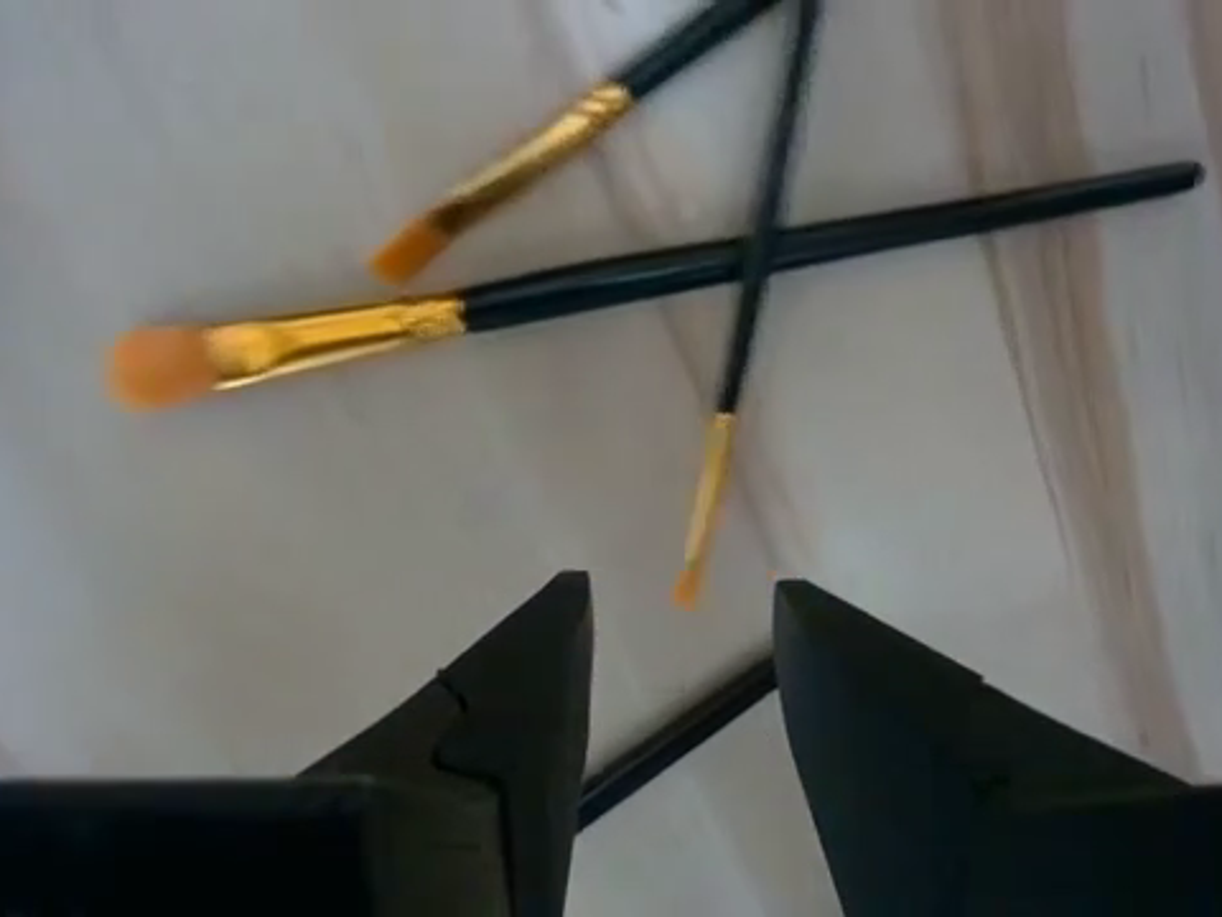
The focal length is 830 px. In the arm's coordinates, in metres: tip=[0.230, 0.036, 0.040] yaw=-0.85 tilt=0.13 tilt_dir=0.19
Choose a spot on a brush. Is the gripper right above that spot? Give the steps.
Brush: at (176, 360)
Spot straight below the gripper: (651, 514)
Gap right in the image ≈ -0.080 m
Gap up in the image ≈ 0.030 m
Image right, in the arm's axes = (cos(yaw), sin(yaw)) = (cos(-0.85), sin(-0.85)) = (0.660, -0.751)
Image up, in the arm's axes = (-sin(yaw), cos(yaw)) = (0.751, 0.660)
Move = gap right × image right + gap up × image up = -0.080 × (0.660, -0.751) + 0.030 × (0.751, 0.660) = (-0.030, 0.080) m
New position = tip + move = (0.230, 0.036) + (-0.030, 0.080) = (0.200, 0.116) m
Length of the move = √((-0.030)² + 0.080²) = 0.085 m
Lined up (within 0.02 m)? 0.085 ≥ 0.02, so no
